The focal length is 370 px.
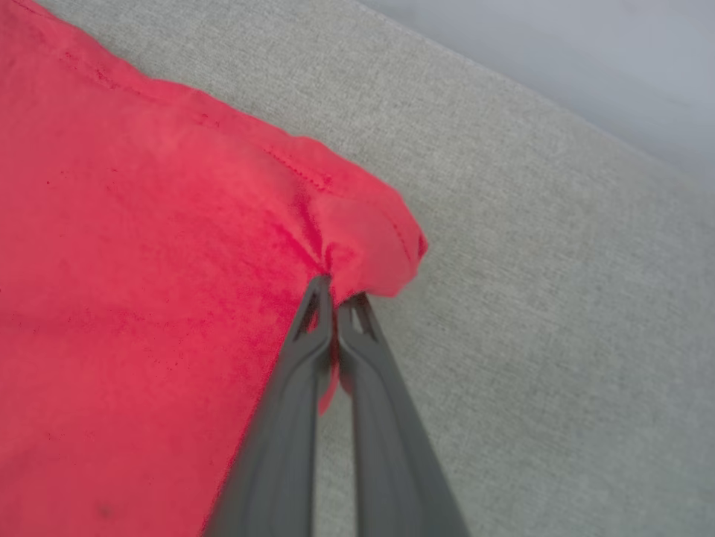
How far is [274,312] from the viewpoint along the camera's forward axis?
0.164 metres

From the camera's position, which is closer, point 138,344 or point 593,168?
point 138,344

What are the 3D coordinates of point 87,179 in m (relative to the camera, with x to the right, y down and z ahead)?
(-0.128, -0.042, 0.160)

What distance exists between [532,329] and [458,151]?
3.77 inches

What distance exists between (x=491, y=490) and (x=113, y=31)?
28.9 cm

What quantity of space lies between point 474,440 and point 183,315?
0.473 feet

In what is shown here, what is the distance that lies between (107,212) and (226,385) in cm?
9.8

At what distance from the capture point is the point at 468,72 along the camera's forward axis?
204 mm

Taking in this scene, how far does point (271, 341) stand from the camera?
16.1 centimetres

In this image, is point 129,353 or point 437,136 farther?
point 437,136

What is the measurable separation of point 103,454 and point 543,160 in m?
0.254

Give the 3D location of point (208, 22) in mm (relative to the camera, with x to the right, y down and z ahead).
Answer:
(-78, -130, 181)

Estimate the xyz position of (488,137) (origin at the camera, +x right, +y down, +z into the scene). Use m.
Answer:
(0.069, -0.069, 0.195)

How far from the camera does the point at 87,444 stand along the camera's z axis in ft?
0.470

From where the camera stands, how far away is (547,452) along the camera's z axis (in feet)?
0.573

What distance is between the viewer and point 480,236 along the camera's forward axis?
183 mm

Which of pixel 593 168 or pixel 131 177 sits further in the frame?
pixel 593 168

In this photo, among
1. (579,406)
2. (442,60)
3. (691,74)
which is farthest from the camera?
(691,74)

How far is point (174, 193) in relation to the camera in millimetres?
165

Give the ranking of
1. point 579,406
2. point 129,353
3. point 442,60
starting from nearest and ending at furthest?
point 129,353
point 579,406
point 442,60

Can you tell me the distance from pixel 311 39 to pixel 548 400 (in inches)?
8.57

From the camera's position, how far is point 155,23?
17.5 cm

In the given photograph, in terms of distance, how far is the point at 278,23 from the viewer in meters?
0.188
